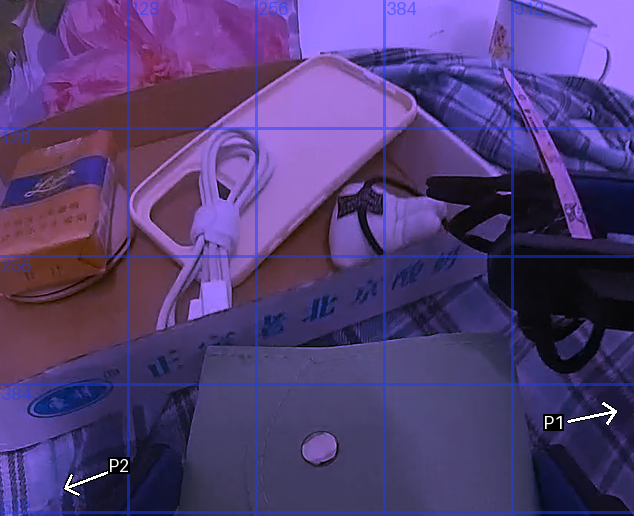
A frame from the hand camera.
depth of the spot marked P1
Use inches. Estimated at 5.7 in.
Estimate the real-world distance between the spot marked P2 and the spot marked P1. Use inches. 8.2 in or so.
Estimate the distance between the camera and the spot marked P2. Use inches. That's 4.5 in.
